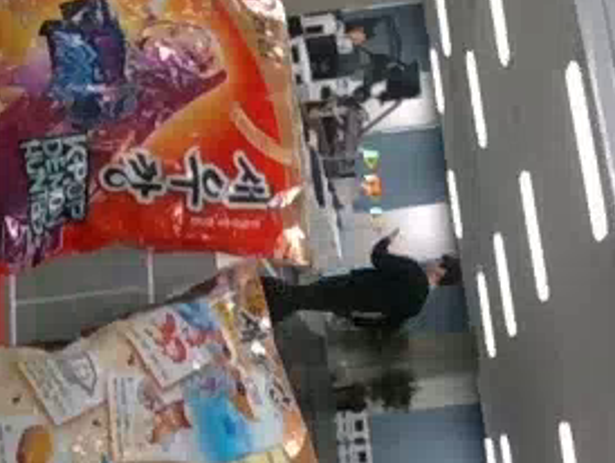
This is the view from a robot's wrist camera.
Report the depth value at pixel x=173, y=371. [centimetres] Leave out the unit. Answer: 39.5
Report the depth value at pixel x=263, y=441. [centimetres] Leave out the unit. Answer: 40.5
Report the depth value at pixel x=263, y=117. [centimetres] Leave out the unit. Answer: 46.6
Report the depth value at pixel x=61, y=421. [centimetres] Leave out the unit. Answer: 36.4
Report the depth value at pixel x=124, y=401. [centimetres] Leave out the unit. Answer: 37.7
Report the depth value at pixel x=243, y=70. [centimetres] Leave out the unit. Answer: 46.7
